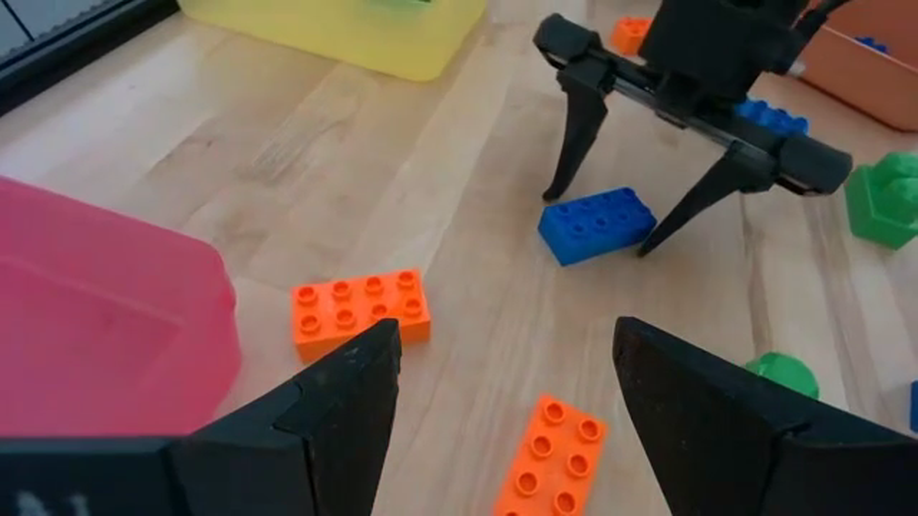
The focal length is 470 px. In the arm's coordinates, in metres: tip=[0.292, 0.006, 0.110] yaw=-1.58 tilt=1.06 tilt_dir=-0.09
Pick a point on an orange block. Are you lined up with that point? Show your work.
Orange block: at (552, 470)
Spot straight below the gripper: (448, 483)
Error right in the image ≈ 0.040 m
Error up in the image ≈ 0.001 m
Image right, in the arm's axes = (cos(yaw), sin(yaw)) = (cos(-1.58), sin(-1.58)) = (-0.009, -1.000)
Image up, in the arm's axes = (-sin(yaw), cos(yaw)) = (1.000, -0.009)
Move = error right × image right + error up × image up = 0.040 × (-0.009, -1.000) + 0.001 × (1.000, -0.009) = (0.001, -0.040) m
Target = tip + move = (0.292, 0.006) + (0.001, -0.040) = (0.293, -0.034) m
Length of the move = √(0.001² + (-0.040)²) = 0.040 m
Lined up (within 0.02 m)? 0.040 ≥ 0.02, so no
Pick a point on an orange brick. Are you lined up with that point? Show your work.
Orange brick: at (626, 27)
Spot straight below the gripper: (448, 483)
Error right in the image ≈ 0.155 m
Error up in the image ≈ 0.398 m
Image right, in the arm's axes = (cos(yaw), sin(yaw)) = (cos(-1.58), sin(-1.58)) = (-0.009, -1.000)
Image up, in the arm's axes = (-sin(yaw), cos(yaw)) = (1.000, -0.009)
Move = error right × image right + error up × image up = 0.155 × (-0.009, -1.000) + 0.398 × (1.000, -0.009) = (0.397, -0.159) m
Target = tip + move = (0.292, 0.006) + (0.397, -0.159) = (0.689, -0.153) m
Length of the move = √(0.397² + (-0.159)²) = 0.428 m
Lined up (within 0.02 m)? 0.428 ≥ 0.02, so no
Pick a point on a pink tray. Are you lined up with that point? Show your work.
Pink tray: at (119, 341)
Spot straight below the gripper: (448, 483)
Error right in the image ≈ -0.160 m
Error up in the image ≈ 0.057 m
Image right, in the arm's axes = (cos(yaw), sin(yaw)) = (cos(-1.58), sin(-1.58)) = (-0.009, -1.000)
Image up, in the arm's axes = (-sin(yaw), cos(yaw)) = (1.000, -0.009)
Move = error right × image right + error up × image up = -0.160 × (-0.009, -1.000) + 0.057 × (1.000, -0.009) = (0.058, 0.159) m
Target = tip + move = (0.292, 0.006) + (0.058, 0.159) = (0.350, 0.165) m
Length of the move = √(0.058² + 0.159²) = 0.169 m
Lined up (within 0.02 m)? 0.169 ≥ 0.02, so no
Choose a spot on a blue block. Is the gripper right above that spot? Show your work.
Blue block: at (594, 224)
Spot straight below the gripper: (448, 483)
Error right in the image ≈ 0.079 m
Error up in the image ≈ 0.138 m
Image right, in the arm's axes = (cos(yaw), sin(yaw)) = (cos(-1.58), sin(-1.58)) = (-0.009, -1.000)
Image up, in the arm's axes = (-sin(yaw), cos(yaw)) = (1.000, -0.009)
Move = error right × image right + error up × image up = 0.079 × (-0.009, -1.000) + 0.138 × (1.000, -0.009) = (0.137, -0.080) m
Target = tip + move = (0.292, 0.006) + (0.137, -0.080) = (0.429, -0.074) m
Length of the move = √(0.137² + (-0.080)²) = 0.159 m
Lined up (within 0.02 m)? 0.159 ≥ 0.02, so no
